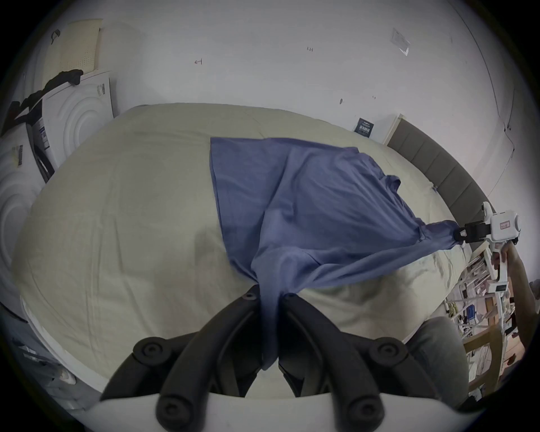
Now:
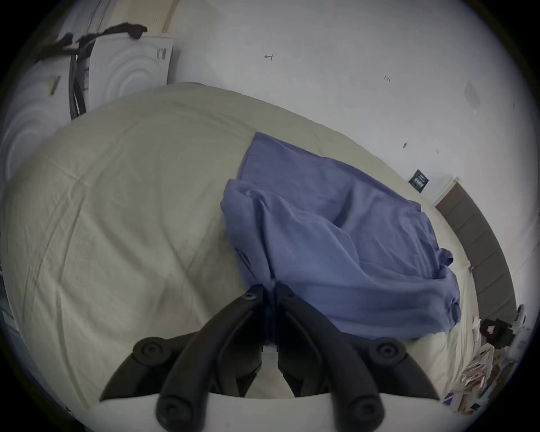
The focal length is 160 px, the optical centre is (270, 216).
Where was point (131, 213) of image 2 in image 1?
[157, 211]
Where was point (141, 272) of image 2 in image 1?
[179, 235]
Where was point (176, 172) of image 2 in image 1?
[172, 181]
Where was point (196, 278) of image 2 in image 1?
[210, 226]
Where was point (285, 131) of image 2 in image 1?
[230, 127]
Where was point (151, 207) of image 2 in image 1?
[168, 204]
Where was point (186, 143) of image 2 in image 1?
[167, 161]
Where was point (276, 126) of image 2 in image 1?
[222, 125]
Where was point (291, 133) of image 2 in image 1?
[235, 127]
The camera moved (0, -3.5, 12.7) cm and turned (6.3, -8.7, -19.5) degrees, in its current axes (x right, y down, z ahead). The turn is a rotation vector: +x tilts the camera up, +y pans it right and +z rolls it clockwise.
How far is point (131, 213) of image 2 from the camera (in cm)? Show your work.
In image 1: (157, 211)
Lens distortion: too large to triangulate
Depth ~ 12.3 cm
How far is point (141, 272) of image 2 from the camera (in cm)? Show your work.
In image 1: (179, 235)
Lens distortion: too large to triangulate
Depth ~ 9.8 cm
